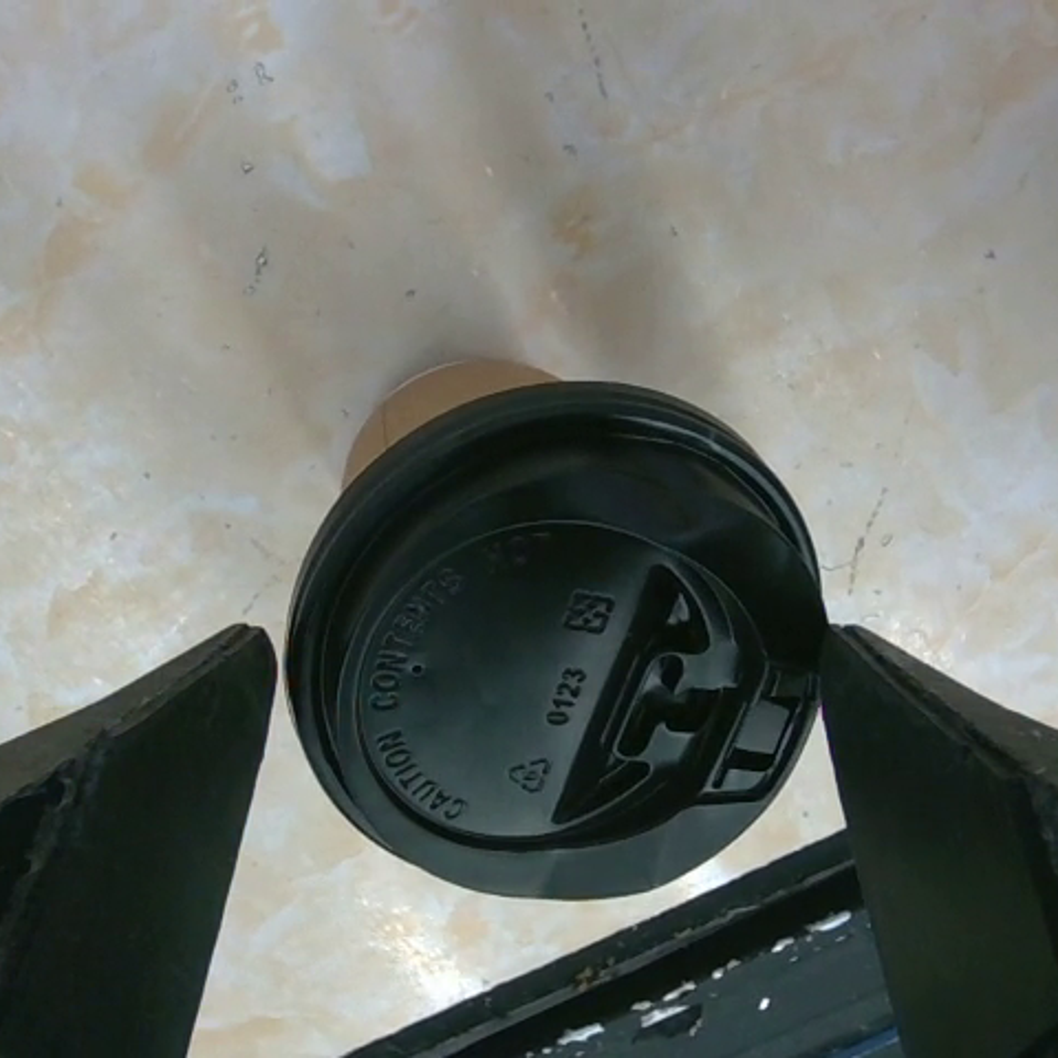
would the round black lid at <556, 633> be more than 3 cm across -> Yes.
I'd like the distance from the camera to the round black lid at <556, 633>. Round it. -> About 5 in.
